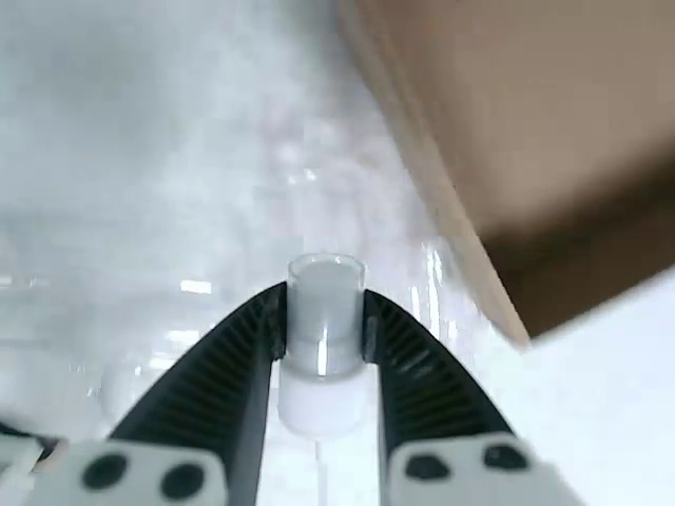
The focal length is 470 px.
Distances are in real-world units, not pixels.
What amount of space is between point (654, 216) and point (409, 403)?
0.647 feet

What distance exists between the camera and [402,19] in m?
0.200

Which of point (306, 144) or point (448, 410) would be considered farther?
point (306, 144)

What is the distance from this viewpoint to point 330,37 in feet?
0.660

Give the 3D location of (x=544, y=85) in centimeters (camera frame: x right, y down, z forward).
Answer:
(8.8, -7.5, 21.3)

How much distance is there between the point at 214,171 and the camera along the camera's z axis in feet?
0.698

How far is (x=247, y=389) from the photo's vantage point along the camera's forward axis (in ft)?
0.315

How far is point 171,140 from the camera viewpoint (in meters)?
0.206

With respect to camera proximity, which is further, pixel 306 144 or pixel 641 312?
pixel 641 312

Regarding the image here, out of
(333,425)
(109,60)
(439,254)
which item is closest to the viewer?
(333,425)

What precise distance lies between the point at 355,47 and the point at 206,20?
6.2cm

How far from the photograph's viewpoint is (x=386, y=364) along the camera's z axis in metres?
0.106

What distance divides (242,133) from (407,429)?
0.522ft

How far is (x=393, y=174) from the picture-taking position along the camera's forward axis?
0.224m

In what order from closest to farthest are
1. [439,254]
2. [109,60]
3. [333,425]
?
[333,425] → [109,60] → [439,254]

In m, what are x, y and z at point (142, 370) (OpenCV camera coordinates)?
(-0.103, 0.059, 0.240)

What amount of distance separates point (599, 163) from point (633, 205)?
0.103 feet

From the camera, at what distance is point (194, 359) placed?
0.337ft

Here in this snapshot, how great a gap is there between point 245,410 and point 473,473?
4.2 centimetres

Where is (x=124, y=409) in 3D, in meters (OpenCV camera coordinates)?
(-0.115, 0.081, 0.246)

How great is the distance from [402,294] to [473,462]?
0.167 m

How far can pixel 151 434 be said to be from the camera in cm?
8.2
